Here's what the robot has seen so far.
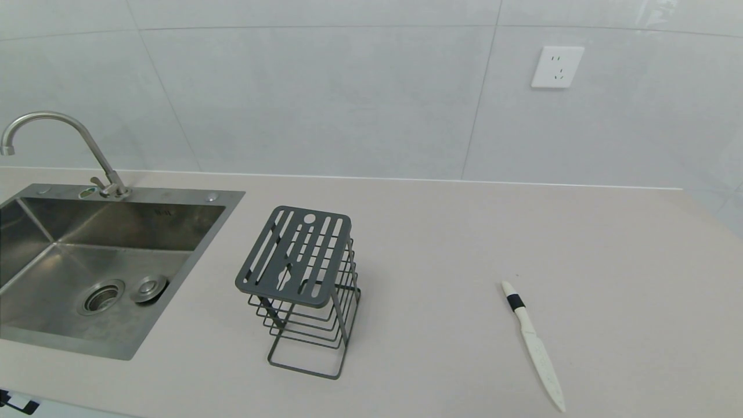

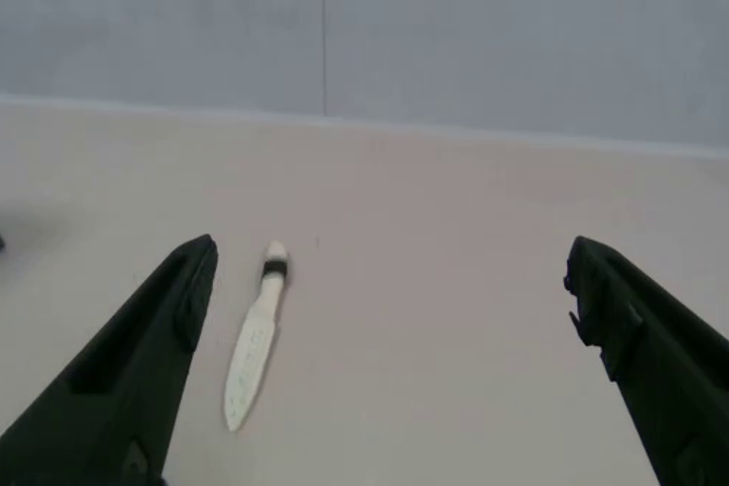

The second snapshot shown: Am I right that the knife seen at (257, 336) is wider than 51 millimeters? No
